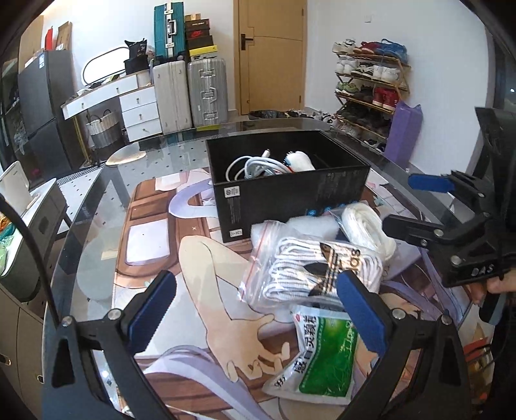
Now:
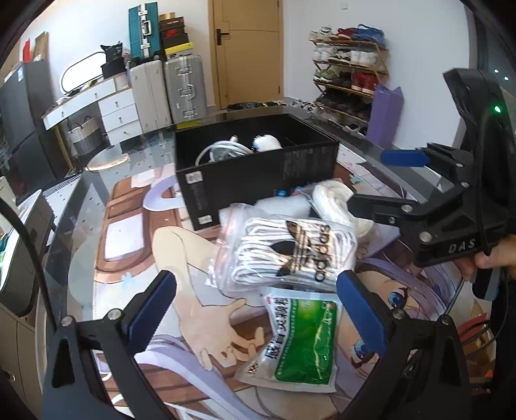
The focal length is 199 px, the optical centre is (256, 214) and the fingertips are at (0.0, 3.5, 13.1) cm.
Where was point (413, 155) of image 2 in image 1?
[438, 181]
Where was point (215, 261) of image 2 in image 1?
[247, 277]
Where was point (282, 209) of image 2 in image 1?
[313, 230]
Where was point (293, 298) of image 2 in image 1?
[320, 317]
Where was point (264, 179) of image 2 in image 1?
[297, 198]
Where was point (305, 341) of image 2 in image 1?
[329, 358]
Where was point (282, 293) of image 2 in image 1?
[310, 312]
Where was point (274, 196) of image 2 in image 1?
[305, 215]
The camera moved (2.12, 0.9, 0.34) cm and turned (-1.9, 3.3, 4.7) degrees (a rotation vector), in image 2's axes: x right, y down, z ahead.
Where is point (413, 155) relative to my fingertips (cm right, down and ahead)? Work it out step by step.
Same point in image 1: (438, 181)
Lens distortion: too large to triangulate
Estimated depth ≈ 15.4 cm
Right of the camera ≈ 16.5 cm
Down from the camera ≈ -6.3 cm
From the fingertips = (right, down, depth) - fingertips = (16.5, -6.3, 15.4) - (0.0, 3.5, 13.1) = (16.5, -9.8, 2.3) cm
Between the fingers? no
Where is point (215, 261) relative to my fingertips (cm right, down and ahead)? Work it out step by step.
Same point in image 1: (247, 277)
Lens distortion: small
Corrected for the turn = (247, 277) rotated by (1.9, -3.3, -4.7) degrees = (241, 271)
Parallax in x = 241 - 215 = 26 px
Pixels from centre = 241 - 256 = -15 px
Depth = (focal length * move right - pixels from centre * move ahead) / parallax = (199 * 2.12 - (-15) * 0.34) / 26 = (421.88 - (-5.1)) / 26 = 426.98 / 26 = 16.4 cm
Right of the camera ≈ -3.5 cm
Down from the camera ≈ 4.0 cm
From the fingertips = (right, down, depth) - fingertips = (-3.5, 4.0, 16.4) - (0.0, 3.5, 13.1) = (-3.5, 0.5, 3.3) cm
Between the fingers? no
